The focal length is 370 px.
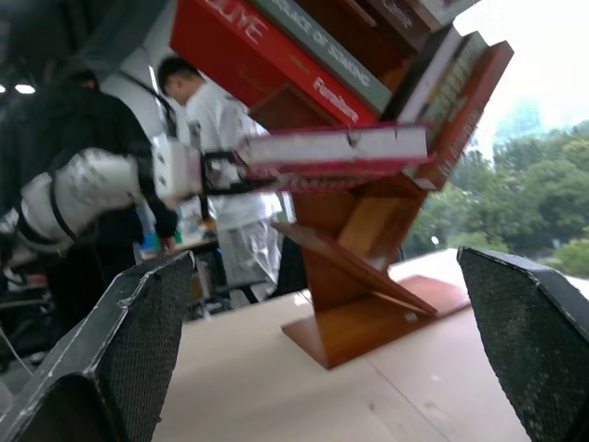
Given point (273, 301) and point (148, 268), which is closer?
point (148, 268)

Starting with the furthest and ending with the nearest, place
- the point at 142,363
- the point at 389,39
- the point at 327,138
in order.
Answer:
the point at 389,39, the point at 327,138, the point at 142,363

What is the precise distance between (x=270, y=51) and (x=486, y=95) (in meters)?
0.272

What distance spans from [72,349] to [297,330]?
51.4 cm

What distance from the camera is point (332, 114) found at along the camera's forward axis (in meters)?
0.420

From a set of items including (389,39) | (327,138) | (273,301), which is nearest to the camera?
(327,138)

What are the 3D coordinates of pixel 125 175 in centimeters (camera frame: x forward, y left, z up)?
(39.0, 18.3, 4.9)

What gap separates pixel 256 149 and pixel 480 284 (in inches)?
9.22

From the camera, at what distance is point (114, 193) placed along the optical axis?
397mm

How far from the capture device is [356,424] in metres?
0.340

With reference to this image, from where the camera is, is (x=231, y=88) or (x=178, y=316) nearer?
(x=178, y=316)

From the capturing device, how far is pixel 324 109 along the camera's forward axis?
417 millimetres

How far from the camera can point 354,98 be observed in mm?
426

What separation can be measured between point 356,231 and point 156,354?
507 mm

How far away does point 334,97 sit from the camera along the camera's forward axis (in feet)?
1.369

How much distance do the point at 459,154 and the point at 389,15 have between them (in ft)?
0.598

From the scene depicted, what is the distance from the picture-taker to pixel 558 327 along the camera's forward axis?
0.065 m

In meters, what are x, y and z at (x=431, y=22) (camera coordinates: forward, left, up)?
(0.439, -0.166, 0.241)

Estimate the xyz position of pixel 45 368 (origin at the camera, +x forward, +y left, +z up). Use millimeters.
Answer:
(58, 40, -24)

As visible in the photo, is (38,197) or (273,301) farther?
(273,301)

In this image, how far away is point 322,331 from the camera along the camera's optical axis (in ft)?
1.731

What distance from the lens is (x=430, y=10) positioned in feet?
1.430

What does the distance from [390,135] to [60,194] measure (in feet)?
1.167
